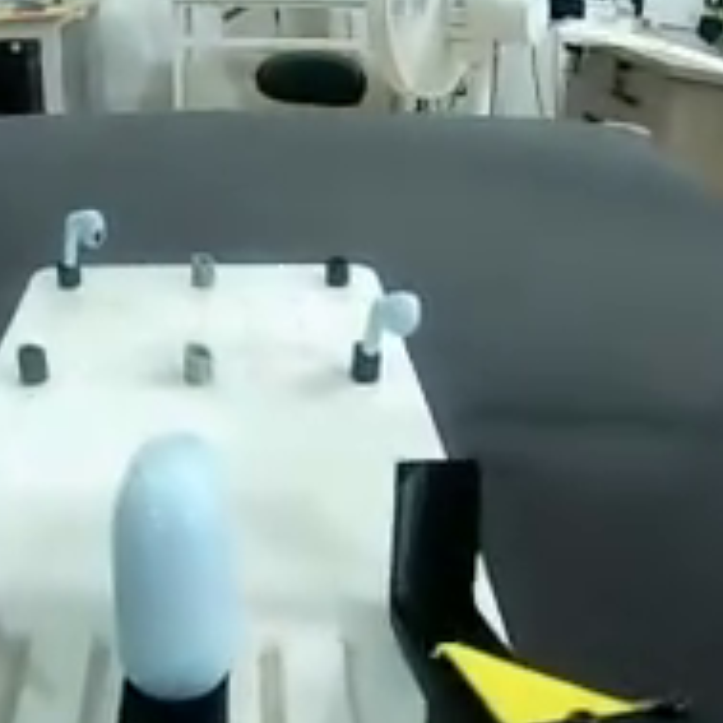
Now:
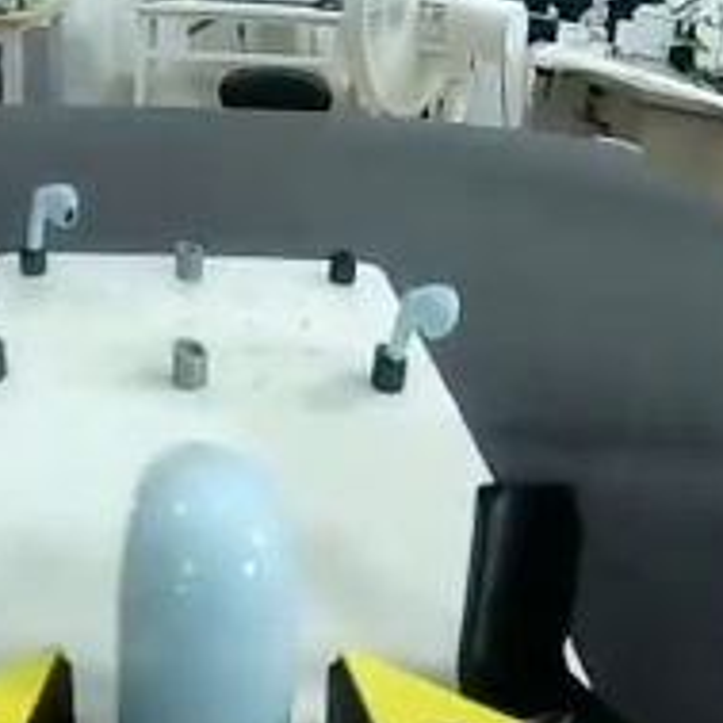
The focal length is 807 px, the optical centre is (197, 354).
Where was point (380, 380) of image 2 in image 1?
[358, 372]
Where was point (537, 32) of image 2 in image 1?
[564, 9]
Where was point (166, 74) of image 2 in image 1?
[203, 62]
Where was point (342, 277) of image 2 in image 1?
[337, 280]
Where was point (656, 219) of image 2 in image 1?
[649, 207]
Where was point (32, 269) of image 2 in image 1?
[68, 282]
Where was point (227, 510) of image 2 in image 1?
[189, 489]
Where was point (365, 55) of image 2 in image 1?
[390, 43]
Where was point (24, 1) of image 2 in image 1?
out of view
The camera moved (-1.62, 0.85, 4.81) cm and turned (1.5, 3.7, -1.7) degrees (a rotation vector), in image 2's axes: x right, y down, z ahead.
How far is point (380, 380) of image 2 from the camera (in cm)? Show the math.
Match in image 1: (358, 372)
Lens distortion: small
Without the rotation = (358, 372) rotated by (-1.5, -3.7, 1.7) degrees = (304, 397)
Disparity in x = 304 - 380 = -76 px
Pixels from centre = 304 - 197 = 107 px
Depth = (focal length · move right - pixels from centre · move ahead) / disparity = (807 · (-1.62) - 107 · 4.81) / (-76) = (-1307.34 - 514.67) / (-76) = -1822.01 / (-76) = 24.0 cm
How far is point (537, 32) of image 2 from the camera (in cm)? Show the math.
Match in image 1: (564, 9)
Lens distortion: too large to triangulate
Depth by eye ≈ 156.9 cm
